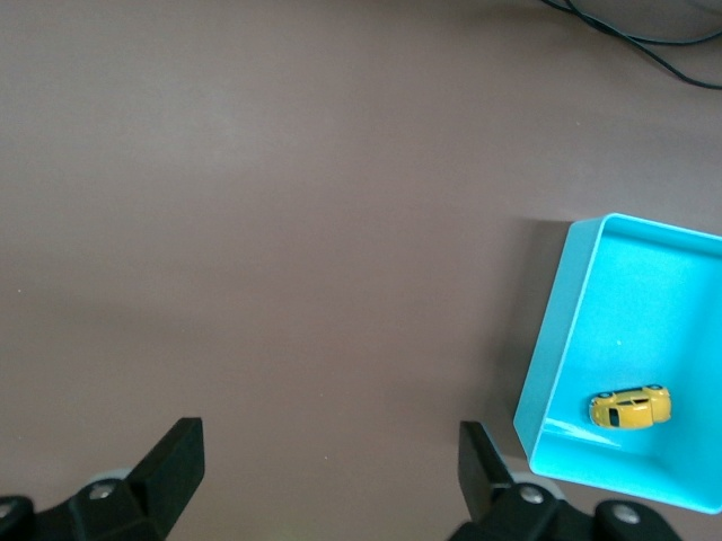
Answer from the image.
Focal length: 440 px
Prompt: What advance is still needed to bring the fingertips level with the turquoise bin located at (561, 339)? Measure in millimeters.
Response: 320 mm.

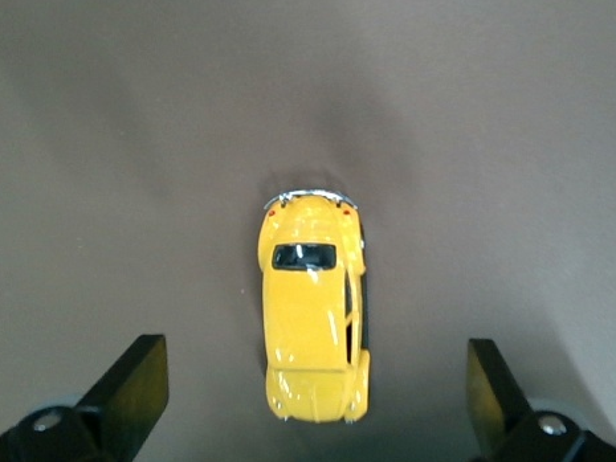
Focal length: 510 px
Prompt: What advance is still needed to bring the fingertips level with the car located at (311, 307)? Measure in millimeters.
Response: 45 mm.

